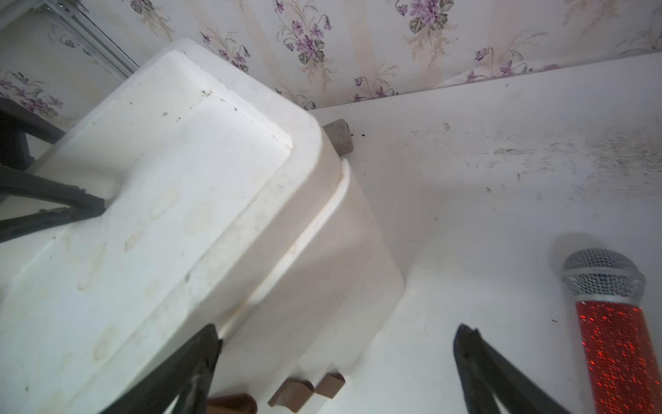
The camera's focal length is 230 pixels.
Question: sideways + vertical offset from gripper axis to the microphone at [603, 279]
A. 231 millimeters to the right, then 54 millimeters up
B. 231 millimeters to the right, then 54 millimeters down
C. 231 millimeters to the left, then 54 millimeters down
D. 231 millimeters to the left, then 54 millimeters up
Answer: B

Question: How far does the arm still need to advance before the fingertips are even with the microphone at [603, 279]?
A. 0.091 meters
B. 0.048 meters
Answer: A

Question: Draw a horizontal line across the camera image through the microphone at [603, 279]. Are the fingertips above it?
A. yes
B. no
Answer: B

